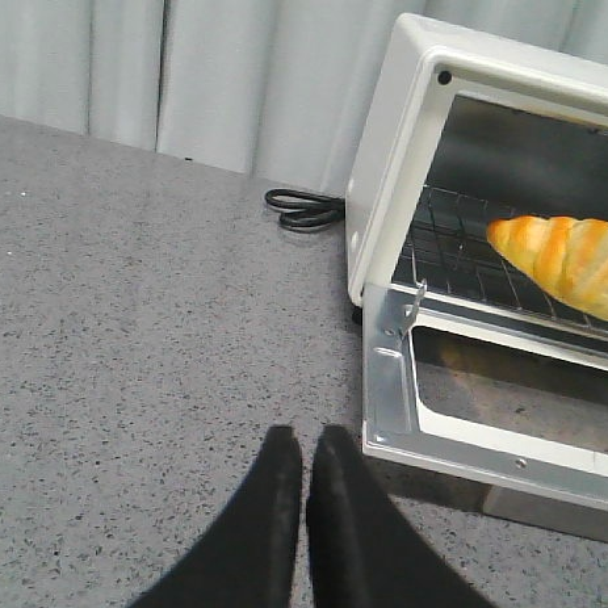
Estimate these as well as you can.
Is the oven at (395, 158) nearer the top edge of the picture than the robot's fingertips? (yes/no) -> Yes.
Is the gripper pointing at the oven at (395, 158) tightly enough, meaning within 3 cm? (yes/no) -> No
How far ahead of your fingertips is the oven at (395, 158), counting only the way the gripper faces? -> Something like 315 mm.
